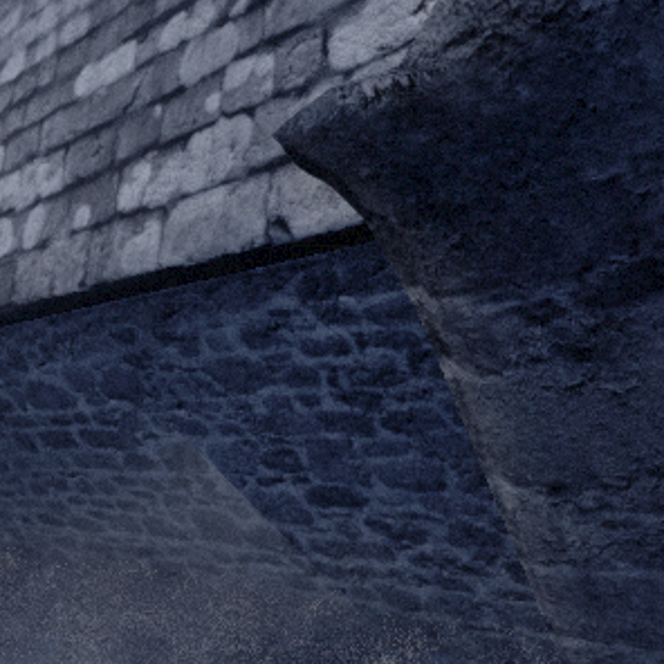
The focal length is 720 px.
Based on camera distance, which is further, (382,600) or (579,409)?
(382,600)

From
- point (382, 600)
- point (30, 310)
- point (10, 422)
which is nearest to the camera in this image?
point (30, 310)

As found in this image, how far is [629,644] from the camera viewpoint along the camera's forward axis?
123 inches

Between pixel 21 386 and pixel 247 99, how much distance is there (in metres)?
2.76

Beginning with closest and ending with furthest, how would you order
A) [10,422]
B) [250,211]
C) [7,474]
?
[250,211] → [10,422] → [7,474]

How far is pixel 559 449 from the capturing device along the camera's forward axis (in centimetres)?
270

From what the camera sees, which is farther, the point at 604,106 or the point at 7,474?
the point at 7,474

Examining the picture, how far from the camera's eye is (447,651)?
4.11m

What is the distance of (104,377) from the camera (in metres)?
4.28

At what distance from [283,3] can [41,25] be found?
2204mm

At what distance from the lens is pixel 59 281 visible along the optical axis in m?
3.68

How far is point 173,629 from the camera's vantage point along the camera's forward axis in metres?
4.98

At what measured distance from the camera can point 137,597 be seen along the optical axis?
5.31 metres

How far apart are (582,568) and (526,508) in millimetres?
324

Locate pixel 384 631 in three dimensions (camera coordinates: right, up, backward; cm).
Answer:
(27, -181, -454)

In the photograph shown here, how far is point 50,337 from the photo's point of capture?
428 centimetres

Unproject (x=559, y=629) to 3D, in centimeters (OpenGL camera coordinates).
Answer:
(89, -122, -324)

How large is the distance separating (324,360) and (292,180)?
933mm

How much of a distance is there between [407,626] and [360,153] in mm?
3125

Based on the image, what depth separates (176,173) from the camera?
11.1 feet

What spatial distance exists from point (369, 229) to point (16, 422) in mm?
3520

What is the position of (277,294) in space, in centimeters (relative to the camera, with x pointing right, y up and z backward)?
(-28, 18, -337)
